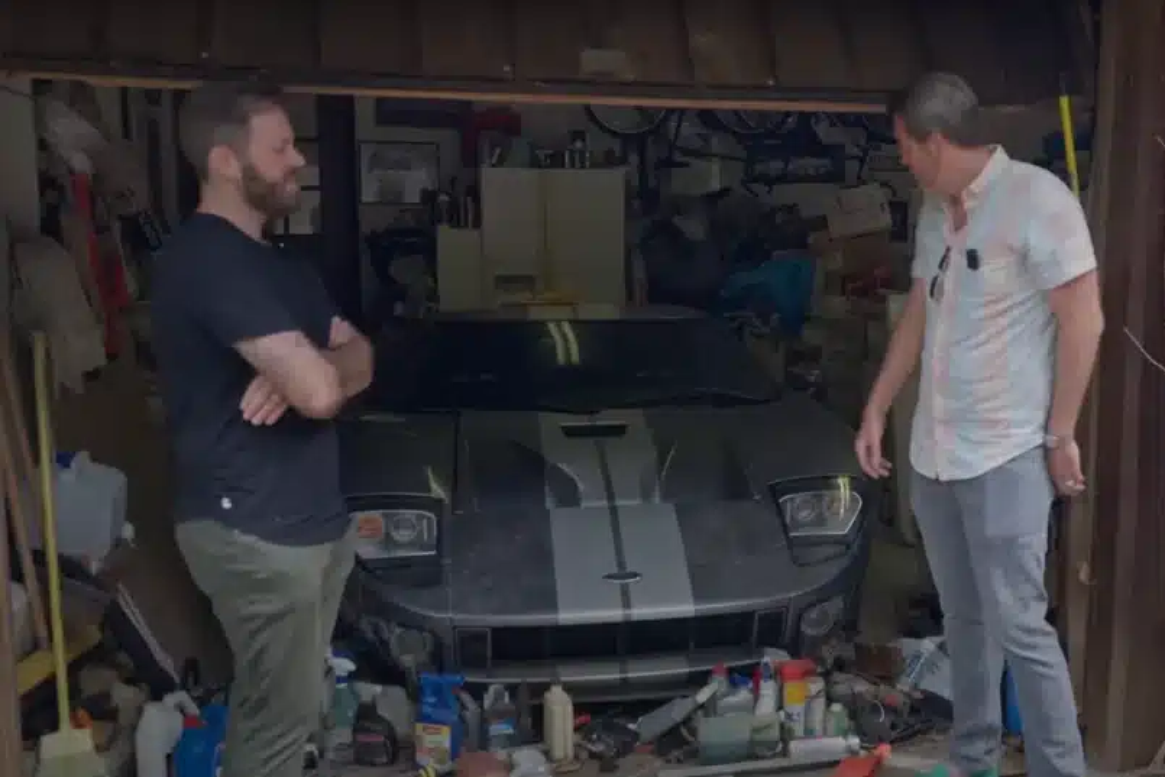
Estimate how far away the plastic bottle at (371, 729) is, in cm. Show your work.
Edges: (361, 684), (361, 765)
Physical span across the line of sight ≈ 22.3 cm
Apparent span = 765 - 684 = 81 px
Focal length ≈ 1330 px
Depth = focal length · physical span / apparent span = 1330 · 22.3 / 81 = 366.2 cm
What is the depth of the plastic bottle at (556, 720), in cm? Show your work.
Edges: (558, 682), (559, 768)
Physical span across the line of sight ≈ 23.5 cm
Apparent span = √((559 - 558)² + (768 - 682)²) = 86 px
Depth = focal length · physical span / apparent span = 1330 · 23.5 / 86 = 363.4 cm
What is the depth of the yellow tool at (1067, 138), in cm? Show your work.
Edges: (1063, 94), (1074, 194)
Physical span across the line of sight ≈ 26.5 cm
Apparent span = √((1074 - 1063)² + (194 - 94)²) = 101 px
Depth = focal length · physical span / apparent span = 1330 · 26.5 / 101 = 349.0 cm
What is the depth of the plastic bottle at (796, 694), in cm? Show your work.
Edges: (796, 659), (796, 738)
Physical span across the line of sight ≈ 22.5 cm
Apparent span = 738 - 659 = 79 px
Depth = focal length · physical span / apparent span = 1330 · 22.5 / 79 = 378.8 cm
